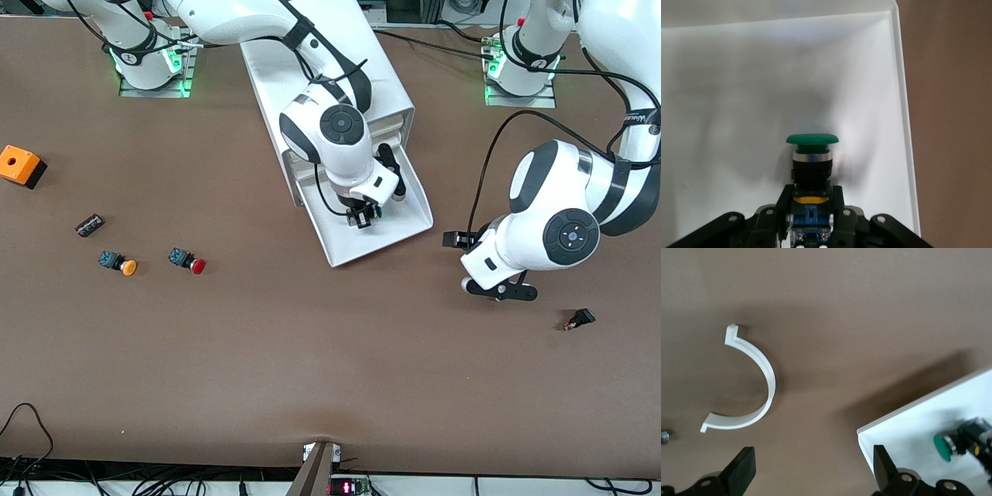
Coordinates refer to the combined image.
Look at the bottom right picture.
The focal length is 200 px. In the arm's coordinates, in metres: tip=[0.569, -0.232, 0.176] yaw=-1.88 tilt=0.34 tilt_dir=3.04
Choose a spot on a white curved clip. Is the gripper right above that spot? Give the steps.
White curved clip: at (770, 383)
Going straight down, the gripper lands at: (813, 366)
Error right in the picture: about -0.068 m
Error up in the picture: about -0.017 m
Picture right, in the arm's axes = (cos(yaw), sin(yaw)) = (cos(-1.88), sin(-1.88)) = (-0.304, -0.953)
Picture up, in the arm's axes = (-sin(yaw), cos(yaw)) = (0.953, -0.304)
Move = error right * picture right + error up * picture up = -0.068 * (-0.304, -0.953) + (-0.017) * (0.953, -0.304) = (0.004, 0.070) m
Goal = tip + move = (0.569, -0.232) + (0.004, 0.070) = (0.573, -0.162) m
Distance to move = sqrt(0.004^2 + 0.070^2) = 0.070 m
Lined up (within 0.02 m)? 0.070 >= 0.02, so no
